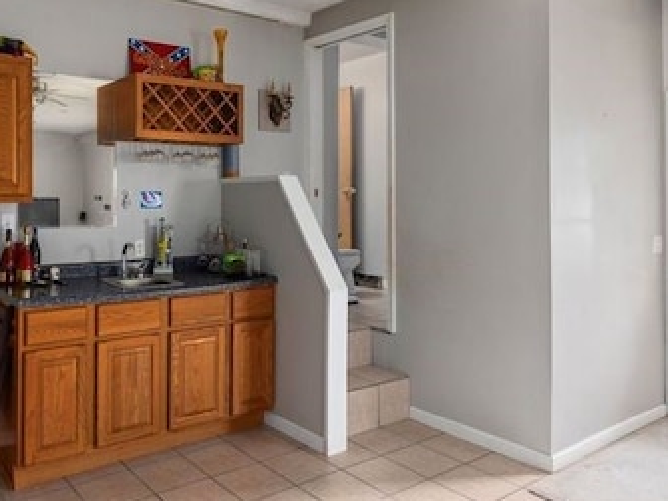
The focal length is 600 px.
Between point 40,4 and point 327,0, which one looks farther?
point 327,0

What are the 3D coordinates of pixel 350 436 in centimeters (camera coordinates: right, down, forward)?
(6, 106, 372)

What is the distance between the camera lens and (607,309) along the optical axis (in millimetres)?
3804

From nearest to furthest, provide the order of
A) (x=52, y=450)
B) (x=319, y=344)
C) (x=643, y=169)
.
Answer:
(x=52, y=450), (x=319, y=344), (x=643, y=169)

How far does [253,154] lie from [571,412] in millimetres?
2442

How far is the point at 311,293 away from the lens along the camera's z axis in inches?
136

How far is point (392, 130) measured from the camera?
4.01m

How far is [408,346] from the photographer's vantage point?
159 inches

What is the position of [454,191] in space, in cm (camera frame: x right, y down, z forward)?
(68, -36, 372)

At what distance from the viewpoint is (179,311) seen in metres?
3.26

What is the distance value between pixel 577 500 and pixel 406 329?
126 cm

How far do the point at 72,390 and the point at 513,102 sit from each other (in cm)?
274

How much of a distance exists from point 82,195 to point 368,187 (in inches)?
150

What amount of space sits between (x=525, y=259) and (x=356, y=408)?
1279 millimetres

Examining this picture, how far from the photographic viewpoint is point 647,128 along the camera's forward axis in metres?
4.06

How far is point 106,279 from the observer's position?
3.43m

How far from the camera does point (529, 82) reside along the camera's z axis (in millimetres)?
3353

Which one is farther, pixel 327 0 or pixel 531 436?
pixel 327 0

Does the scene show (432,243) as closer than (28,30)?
No

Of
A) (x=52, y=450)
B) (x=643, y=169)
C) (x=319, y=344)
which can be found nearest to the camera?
(x=52, y=450)

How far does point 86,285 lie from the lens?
125 inches

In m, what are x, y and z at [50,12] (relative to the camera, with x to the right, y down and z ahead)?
(-1.63, -1.38, 3.15)

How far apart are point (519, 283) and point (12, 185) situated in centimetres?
272
